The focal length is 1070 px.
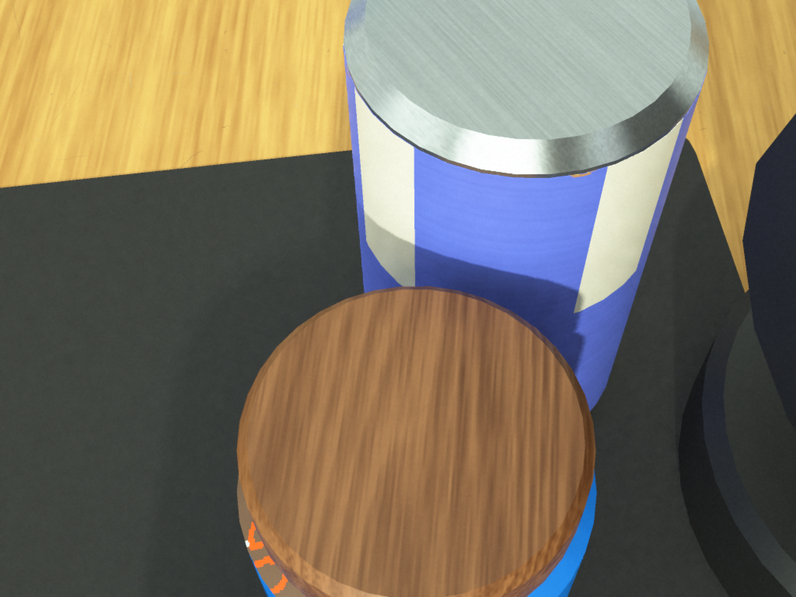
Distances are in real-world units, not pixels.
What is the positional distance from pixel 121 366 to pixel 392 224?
0.391 feet

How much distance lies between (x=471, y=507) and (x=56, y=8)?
0.272m

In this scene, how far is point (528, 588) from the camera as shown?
0.171 m

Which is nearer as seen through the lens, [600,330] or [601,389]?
[600,330]

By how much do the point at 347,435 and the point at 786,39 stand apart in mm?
249

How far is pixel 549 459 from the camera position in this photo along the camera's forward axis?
0.573ft

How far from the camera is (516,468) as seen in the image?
17.4cm

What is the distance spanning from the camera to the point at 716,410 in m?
0.246

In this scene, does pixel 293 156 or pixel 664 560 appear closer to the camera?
pixel 664 560

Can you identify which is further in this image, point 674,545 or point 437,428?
point 674,545

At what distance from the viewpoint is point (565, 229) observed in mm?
190

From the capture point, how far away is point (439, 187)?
18.6 cm

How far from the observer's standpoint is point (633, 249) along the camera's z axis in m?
0.211

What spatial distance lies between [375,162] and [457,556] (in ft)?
0.239

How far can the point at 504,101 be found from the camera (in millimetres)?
179

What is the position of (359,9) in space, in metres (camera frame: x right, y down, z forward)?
(-0.007, -0.052, 0.193)

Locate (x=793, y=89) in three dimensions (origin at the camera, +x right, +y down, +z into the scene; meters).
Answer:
(0.127, -0.067, 0.343)
